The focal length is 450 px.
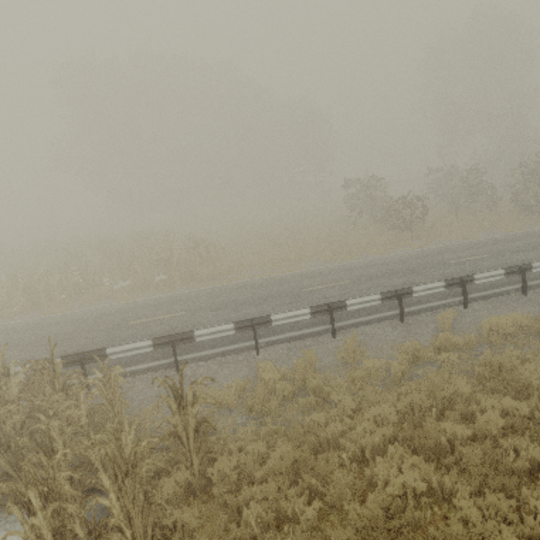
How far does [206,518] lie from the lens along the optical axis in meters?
6.83

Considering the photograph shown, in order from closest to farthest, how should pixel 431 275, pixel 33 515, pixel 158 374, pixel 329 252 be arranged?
pixel 33 515
pixel 158 374
pixel 431 275
pixel 329 252

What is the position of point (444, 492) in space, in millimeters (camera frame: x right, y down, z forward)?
(2453, 3094, 6279)

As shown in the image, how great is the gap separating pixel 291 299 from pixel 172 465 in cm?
802

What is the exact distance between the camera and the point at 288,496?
21.5ft

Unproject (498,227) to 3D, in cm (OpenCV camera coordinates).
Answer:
(1245, -232, 2328)

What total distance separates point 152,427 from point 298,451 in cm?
362

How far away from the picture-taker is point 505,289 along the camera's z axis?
43.6ft

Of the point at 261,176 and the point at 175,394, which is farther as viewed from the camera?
the point at 261,176

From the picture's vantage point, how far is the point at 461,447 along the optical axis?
712 cm

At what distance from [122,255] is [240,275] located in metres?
8.88

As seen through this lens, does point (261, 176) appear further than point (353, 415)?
Yes

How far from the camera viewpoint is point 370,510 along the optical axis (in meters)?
5.54

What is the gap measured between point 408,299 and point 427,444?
733 centimetres

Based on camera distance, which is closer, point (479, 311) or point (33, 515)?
point (33, 515)

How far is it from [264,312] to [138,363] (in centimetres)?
400

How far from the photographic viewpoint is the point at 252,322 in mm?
11725

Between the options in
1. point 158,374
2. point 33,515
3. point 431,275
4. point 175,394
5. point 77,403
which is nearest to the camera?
point 33,515
